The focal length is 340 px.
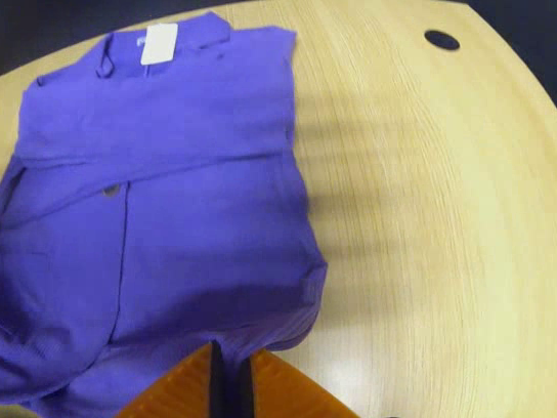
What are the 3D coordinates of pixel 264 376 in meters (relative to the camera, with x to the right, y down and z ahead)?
(-0.003, 0.072, 0.110)

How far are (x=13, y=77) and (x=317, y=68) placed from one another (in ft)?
1.86

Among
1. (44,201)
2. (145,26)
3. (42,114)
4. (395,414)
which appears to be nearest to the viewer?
(395,414)

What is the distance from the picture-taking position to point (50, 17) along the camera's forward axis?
345 mm

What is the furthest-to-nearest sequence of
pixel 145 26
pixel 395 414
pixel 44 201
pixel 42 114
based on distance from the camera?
pixel 145 26 > pixel 42 114 > pixel 44 201 > pixel 395 414

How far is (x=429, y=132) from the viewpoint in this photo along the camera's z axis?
33.2 centimetres

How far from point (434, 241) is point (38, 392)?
397 millimetres

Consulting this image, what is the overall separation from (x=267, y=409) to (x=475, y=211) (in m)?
0.30

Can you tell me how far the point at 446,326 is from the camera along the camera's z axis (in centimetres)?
25.5

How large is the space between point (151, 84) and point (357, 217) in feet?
0.99

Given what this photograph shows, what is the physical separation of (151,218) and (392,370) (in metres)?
0.27

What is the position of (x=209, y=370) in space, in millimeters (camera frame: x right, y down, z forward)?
(-25, 72, 113)

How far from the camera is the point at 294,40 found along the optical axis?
0.37 metres

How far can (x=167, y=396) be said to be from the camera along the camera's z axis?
0.09 meters

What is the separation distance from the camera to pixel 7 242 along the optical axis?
0.28 m

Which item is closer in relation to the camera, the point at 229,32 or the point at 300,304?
the point at 300,304

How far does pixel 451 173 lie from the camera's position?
1.026 ft

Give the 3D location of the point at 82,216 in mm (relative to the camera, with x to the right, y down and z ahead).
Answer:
(-197, 8, 290)

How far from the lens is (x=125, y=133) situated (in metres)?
0.33

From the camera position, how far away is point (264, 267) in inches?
10.69

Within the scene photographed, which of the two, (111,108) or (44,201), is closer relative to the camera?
(44,201)

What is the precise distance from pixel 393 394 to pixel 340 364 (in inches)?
2.49

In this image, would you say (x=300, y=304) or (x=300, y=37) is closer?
(x=300, y=304)
